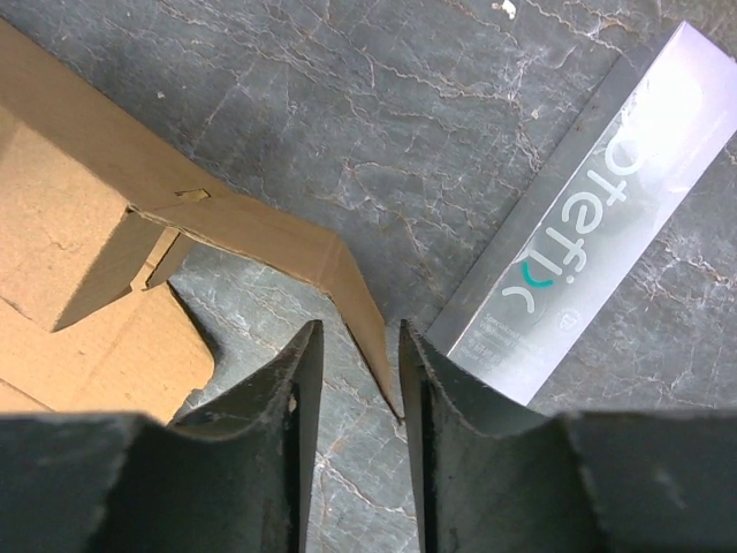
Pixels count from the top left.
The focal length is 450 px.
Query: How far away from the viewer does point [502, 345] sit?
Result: 18.2 cm.
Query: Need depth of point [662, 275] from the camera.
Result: 22.0 cm.
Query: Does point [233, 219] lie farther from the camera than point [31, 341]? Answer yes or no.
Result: No.
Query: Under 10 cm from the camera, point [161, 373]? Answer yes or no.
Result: No.
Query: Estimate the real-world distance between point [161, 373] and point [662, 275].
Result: 24.9 cm.
